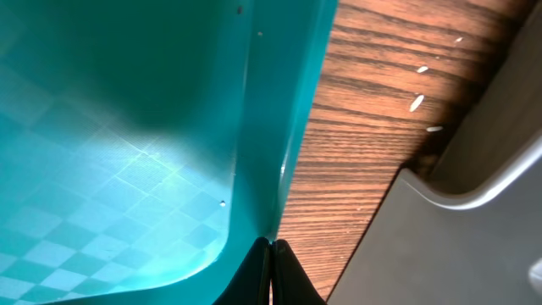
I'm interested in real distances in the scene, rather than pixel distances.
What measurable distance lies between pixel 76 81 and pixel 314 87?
6.8 centimetres

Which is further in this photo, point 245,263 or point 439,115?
point 439,115

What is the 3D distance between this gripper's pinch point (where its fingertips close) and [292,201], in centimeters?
2.9

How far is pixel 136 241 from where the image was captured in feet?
0.364

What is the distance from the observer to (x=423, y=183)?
4.46 inches

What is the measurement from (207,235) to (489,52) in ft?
0.420

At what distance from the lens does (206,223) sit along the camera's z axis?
11.3 cm

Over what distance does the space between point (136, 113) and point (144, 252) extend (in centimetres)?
6.5

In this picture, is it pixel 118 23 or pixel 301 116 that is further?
pixel 301 116

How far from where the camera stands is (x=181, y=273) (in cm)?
12.8

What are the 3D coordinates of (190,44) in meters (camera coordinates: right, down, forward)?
(-0.022, -0.029, 0.073)

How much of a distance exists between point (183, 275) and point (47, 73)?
9.9cm

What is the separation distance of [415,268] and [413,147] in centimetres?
5.2

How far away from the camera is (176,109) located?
8.3 cm

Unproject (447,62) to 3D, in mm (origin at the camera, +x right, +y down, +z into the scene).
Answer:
(61, -32, 95)

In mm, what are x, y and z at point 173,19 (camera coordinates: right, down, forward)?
(-25, -34, 69)

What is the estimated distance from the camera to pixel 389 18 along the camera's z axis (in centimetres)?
8.1

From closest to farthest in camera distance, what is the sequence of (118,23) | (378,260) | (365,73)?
(118,23) < (365,73) < (378,260)

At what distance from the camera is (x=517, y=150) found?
8.1cm

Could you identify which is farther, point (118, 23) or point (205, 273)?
point (205, 273)

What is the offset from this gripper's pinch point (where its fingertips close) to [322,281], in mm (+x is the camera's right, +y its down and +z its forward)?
(32, 46, 75)

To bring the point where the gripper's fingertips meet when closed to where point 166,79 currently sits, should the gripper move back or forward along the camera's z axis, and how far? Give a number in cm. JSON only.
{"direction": "back", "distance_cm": 1.8}

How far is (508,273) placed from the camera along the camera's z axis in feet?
0.278

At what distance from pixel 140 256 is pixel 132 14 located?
0.095 metres

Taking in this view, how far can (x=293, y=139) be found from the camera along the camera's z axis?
0.098 metres

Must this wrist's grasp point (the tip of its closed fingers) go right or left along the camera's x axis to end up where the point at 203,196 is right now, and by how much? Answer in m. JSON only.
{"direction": "left", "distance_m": 0.025}

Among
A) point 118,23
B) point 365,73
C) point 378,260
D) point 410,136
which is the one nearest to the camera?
point 118,23
